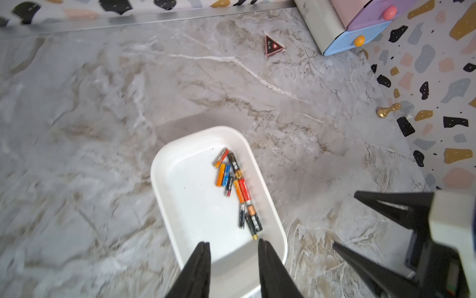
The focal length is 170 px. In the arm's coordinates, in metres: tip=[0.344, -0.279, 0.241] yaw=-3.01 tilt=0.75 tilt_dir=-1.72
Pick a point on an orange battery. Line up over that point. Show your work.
Orange battery: pixel (222, 166)
Where the gripper would land: (204, 215)
Error right in the image ≈ 0.030 m
Error up in the image ≈ 0.086 m
Image right, in the arm's axes = (cos(yaw), sin(yaw)) = (cos(-3.01), sin(-3.01)) = (-0.991, -0.131)
Image up, in the arm's axes = (-sin(yaw), cos(yaw)) = (0.131, -0.991)
Move = error right × image right + error up × image up = 0.030 × (-0.991, -0.131) + 0.086 × (0.131, -0.991) = (-0.018, -0.089) m
New position = tip + move = (0.344, -0.279) + (-0.018, -0.089) = (0.326, -0.368) m
Length of the move = √((-0.018)² + (-0.089)²) = 0.091 m
Already lined up (within 0.02 m)? 0.091 ≥ 0.02, so no
